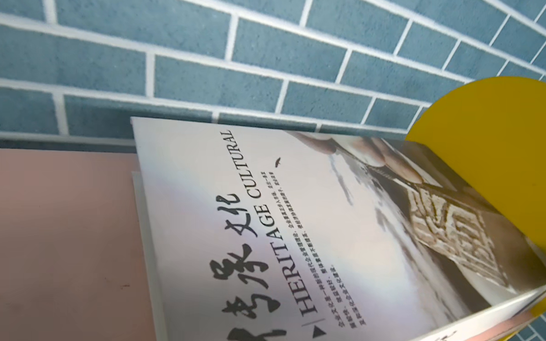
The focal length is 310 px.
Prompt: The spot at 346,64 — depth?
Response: 351 millimetres

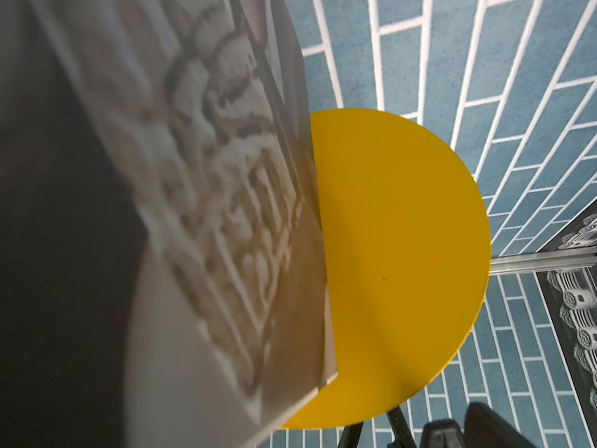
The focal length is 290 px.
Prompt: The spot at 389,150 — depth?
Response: 191 millimetres

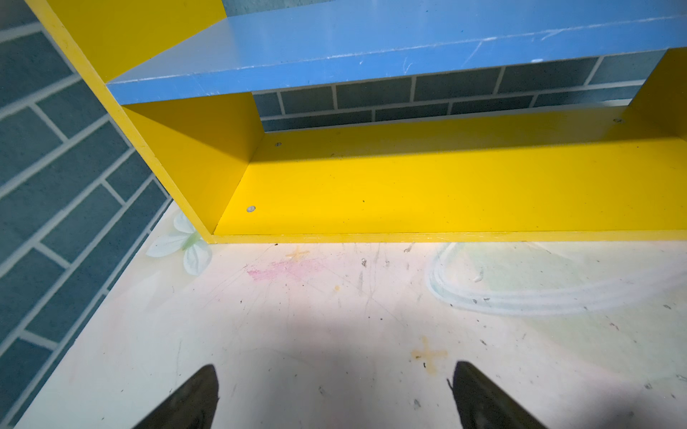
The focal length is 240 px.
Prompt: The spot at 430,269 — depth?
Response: 208 millimetres

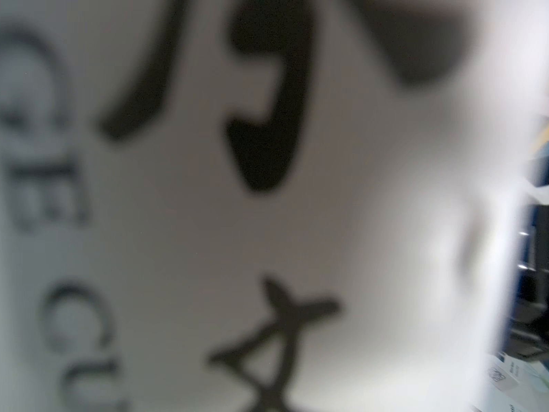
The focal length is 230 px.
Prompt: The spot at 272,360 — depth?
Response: 45 millimetres

